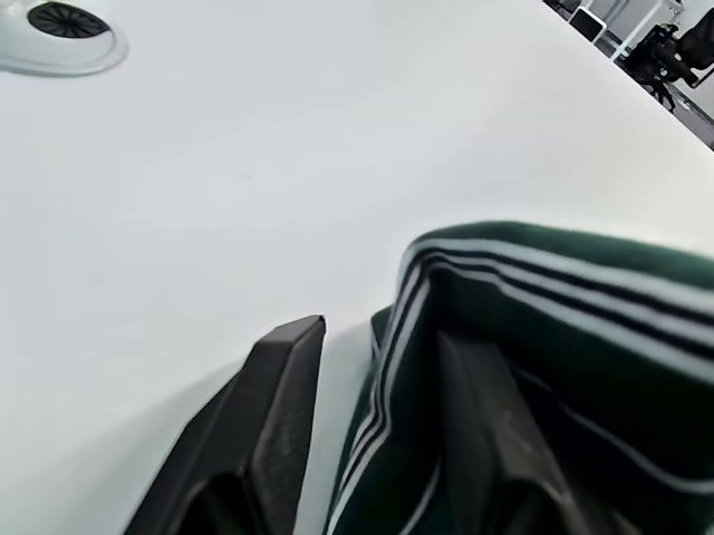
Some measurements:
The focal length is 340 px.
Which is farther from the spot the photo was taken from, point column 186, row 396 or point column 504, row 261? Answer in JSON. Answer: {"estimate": "point column 186, row 396"}
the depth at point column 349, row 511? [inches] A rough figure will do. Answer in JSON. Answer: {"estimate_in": 4}
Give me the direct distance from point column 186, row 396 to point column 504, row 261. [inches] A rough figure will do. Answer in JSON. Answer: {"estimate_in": 4}
